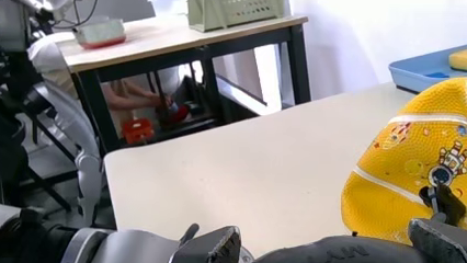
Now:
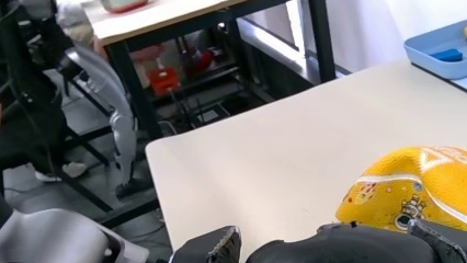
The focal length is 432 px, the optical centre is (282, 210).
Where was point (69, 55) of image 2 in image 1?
[38, 89]
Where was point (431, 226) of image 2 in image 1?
on the gripper
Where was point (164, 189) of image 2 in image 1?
[122, 195]
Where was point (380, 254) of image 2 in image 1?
on the gripper
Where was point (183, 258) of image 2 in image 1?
on the gripper
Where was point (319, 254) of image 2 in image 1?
on the gripper
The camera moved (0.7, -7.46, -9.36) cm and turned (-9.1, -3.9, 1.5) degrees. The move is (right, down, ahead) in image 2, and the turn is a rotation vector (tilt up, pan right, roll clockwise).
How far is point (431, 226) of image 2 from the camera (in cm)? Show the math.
Match in image 1: it moves with the camera, so can't triangulate
Depth by eye ≈ 8.8 cm
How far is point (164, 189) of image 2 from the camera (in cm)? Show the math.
Match in image 1: (122, 195)
Lens distortion: small
Corrected for the turn = (122, 195) rotated by (9.1, 3.9, -1.5) degrees = (151, 130)
Disparity in y = 130 - 189 = -59 px
Pixels from centre = 130 - 210 = -80 px
Depth = (focal length · move down - pixels from centre · move ahead) / disparity = (432 · (-7.46) - (-80) · (-9.36)) / (-59) = (-3222.72 - 748.8) / (-59) = -3971.52 / (-59) = 67.3 cm
